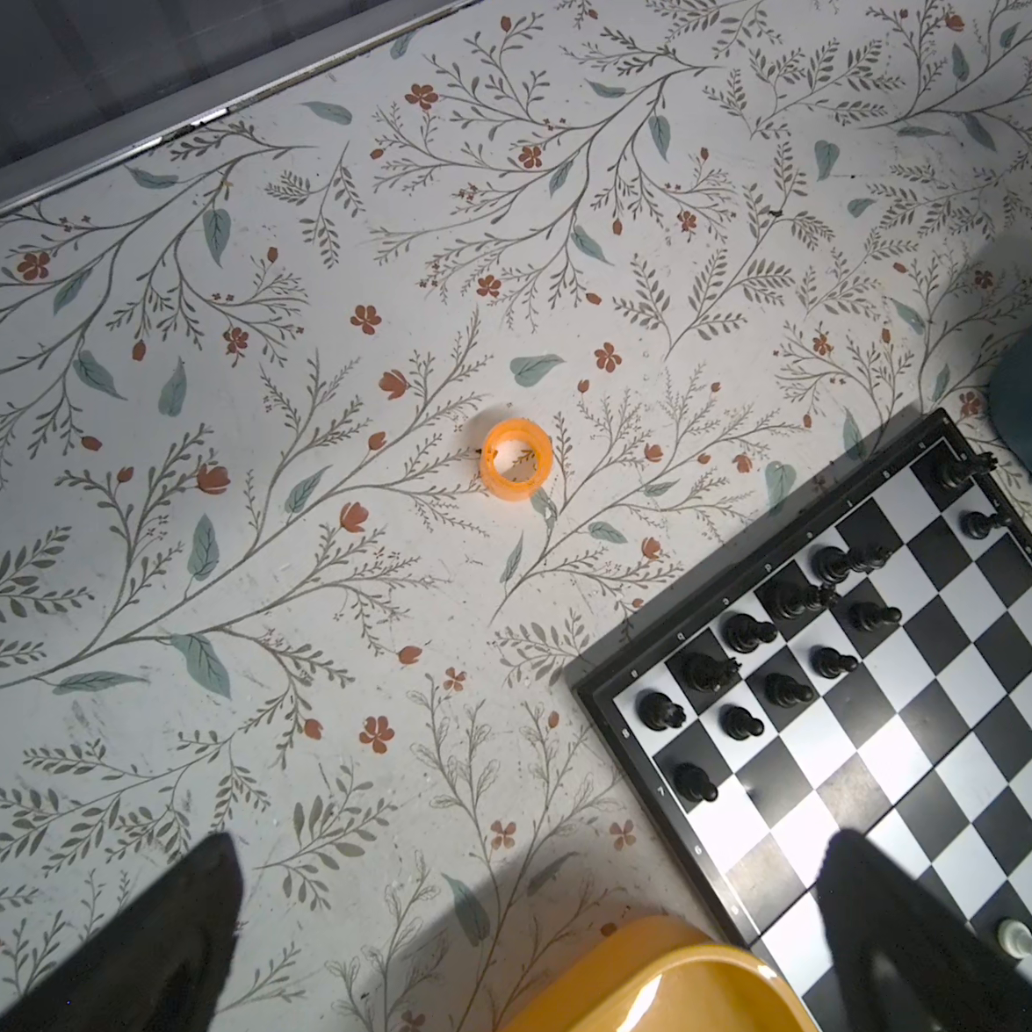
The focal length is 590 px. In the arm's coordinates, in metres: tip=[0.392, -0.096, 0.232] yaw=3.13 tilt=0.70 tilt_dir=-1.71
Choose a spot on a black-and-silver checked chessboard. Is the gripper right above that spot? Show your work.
Black-and-silver checked chessboard: at (959, 752)
Going straight down, the gripper lands at: (479, 736)
Gap right in the picture ≈ 0.261 m
Gap up in the picture ≈ -0.011 m
Picture right, in the arm's axes = (cos(yaw), sin(yaw)) = (cos(3.13), sin(3.13)) = (-1.000, 0.012)
Picture up, in the arm's axes = (-sin(yaw), cos(yaw)) = (-0.012, -1.000)
Move = gap right × picture right + gap up × picture up = 0.261 × (-1.000, 0.012) + (-0.011) × (-0.012, -1.000) = (-0.261, 0.014) m
Goal = tip + move = (0.392, -0.096) + (-0.261, 0.014) = (0.131, -0.082) m
Distance to move = √((-0.261)² + 0.014²) = 0.261 m
Lined up (within 0.02 m)? 0.261 ≥ 0.02, so no
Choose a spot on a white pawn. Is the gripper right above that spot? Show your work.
White pawn: at (1029, 946)
Going straight down, the gripper lands at: (479, 736)
Gap right in the picture ≈ 0.279 m
Gap up in the picture ≈ -0.099 m
Picture right, in the arm's axes = (cos(yaw), sin(yaw)) = (cos(3.13), sin(3.13)) = (-1.000, 0.012)
Picture up, in the arm's axes = (-sin(yaw), cos(yaw)) = (-0.012, -1.000)
Move = gap right × picture right + gap up × picture up = 0.279 × (-1.000, 0.012) + (-0.099) × (-0.012, -1.000) = (-0.278, 0.102) m
Goal = tip + move = (0.392, -0.096) + (-0.278, 0.102) = (0.114, 0.006) m
Distance to move = √((-0.278)² + 0.102²) = 0.296 m
Lined up (within 0.02 m)? 0.296 ≥ 0.02, so no
